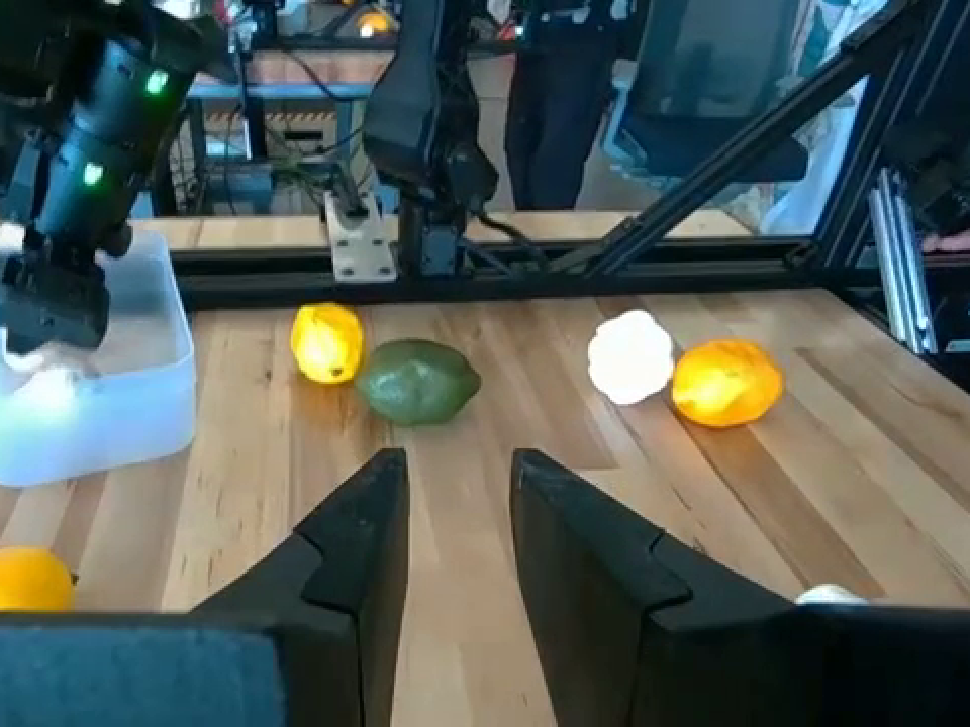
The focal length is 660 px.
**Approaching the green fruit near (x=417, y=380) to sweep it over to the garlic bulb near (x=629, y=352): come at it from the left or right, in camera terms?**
Left.

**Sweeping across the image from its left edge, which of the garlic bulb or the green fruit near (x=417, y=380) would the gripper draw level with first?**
The green fruit.

